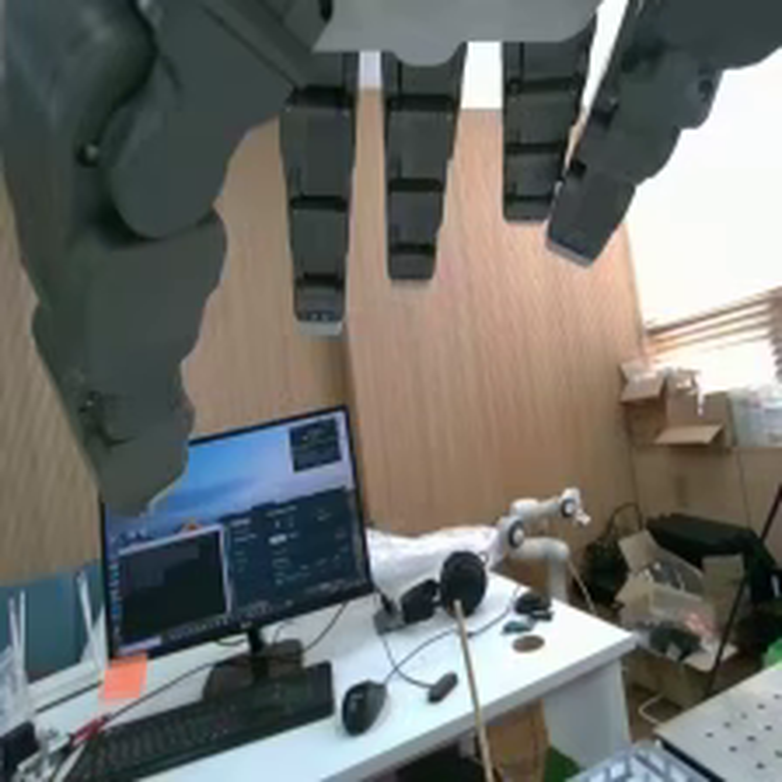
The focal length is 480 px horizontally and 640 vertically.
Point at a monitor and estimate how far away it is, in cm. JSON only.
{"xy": [263, 525], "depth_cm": 104.3}
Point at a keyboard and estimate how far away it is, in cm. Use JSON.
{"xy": [169, 738], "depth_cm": 81.6}
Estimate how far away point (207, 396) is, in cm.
265.1
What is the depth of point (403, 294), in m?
2.88
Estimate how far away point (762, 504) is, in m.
2.52
